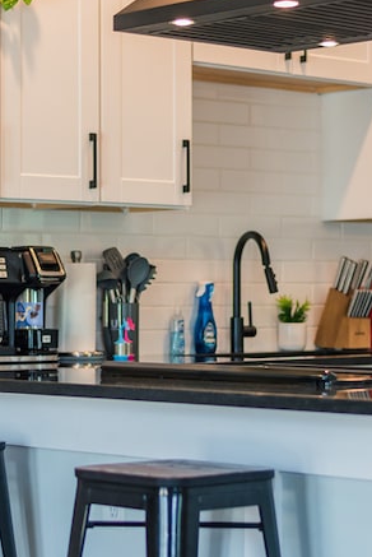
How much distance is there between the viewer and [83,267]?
16.3 ft

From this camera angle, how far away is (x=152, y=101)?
16.2ft

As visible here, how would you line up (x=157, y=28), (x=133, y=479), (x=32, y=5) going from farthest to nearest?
(x=32, y=5), (x=157, y=28), (x=133, y=479)

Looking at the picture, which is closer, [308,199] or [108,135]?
[108,135]

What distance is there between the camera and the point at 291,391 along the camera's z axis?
3054 mm

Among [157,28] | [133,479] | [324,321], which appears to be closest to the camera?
[133,479]

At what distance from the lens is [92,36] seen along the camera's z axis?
15.7 ft

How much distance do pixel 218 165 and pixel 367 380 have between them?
89.2 inches

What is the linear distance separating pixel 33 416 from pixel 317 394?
3.04ft

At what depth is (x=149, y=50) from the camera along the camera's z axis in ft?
16.2

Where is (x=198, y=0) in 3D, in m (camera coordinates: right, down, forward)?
(0.03, -0.66, 3.57)

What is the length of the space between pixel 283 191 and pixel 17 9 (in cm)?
152

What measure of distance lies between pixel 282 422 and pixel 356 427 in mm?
189

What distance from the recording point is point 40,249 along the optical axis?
15.7ft

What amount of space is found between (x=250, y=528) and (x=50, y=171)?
6.29 feet

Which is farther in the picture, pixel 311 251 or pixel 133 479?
pixel 311 251

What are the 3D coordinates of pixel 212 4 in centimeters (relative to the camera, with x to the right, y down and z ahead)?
(6, -65, 355)

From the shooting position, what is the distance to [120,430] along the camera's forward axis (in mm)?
3388

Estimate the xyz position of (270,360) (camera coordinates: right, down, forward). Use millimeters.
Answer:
(297, 286, 5277)

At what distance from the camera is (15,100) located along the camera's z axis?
4.61 metres

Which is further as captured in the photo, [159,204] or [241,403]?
[159,204]

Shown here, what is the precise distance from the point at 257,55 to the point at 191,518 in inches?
106

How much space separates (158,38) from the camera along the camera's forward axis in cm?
495
